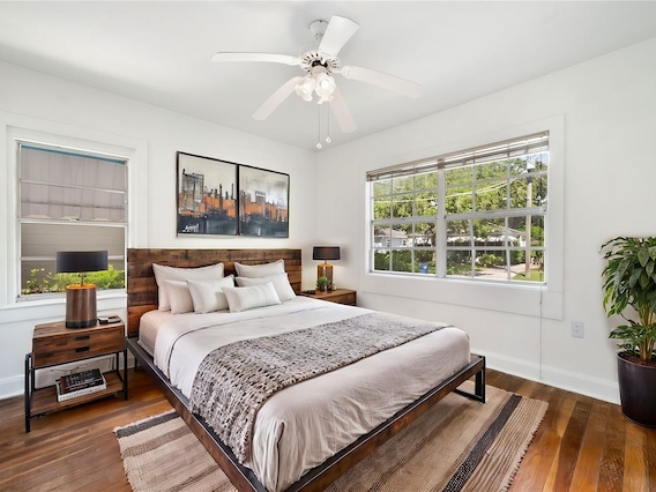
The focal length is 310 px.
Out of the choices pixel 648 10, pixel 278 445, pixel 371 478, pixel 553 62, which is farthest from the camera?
pixel 553 62

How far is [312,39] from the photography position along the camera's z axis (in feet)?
7.57

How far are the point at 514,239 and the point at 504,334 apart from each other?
0.97m

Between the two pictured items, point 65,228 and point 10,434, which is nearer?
point 10,434

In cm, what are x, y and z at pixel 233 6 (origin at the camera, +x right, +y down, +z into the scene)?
(-60, -153, 200)

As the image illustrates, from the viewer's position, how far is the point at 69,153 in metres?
3.04

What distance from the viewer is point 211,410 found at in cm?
166

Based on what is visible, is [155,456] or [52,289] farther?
[52,289]

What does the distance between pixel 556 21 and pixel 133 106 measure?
12.4 ft

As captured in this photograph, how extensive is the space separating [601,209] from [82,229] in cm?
471

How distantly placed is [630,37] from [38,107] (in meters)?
4.85

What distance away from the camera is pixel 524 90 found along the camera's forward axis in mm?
2940

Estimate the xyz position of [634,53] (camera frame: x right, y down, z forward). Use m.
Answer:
(2.39, -1.50, 2.39)

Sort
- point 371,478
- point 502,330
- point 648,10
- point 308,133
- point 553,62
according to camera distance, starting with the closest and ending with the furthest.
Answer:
point 371,478 < point 648,10 < point 553,62 < point 502,330 < point 308,133

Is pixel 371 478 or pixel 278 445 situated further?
pixel 371 478

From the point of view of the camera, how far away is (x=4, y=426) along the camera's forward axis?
2.23m

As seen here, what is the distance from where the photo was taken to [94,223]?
314cm

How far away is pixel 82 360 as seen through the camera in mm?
2737

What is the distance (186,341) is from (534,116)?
3546 mm

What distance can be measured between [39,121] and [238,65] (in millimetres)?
1839

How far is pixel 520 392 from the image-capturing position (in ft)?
8.84

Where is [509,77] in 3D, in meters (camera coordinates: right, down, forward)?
(1.67, -1.54, 2.84)

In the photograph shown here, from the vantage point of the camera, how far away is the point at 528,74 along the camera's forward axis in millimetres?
2785
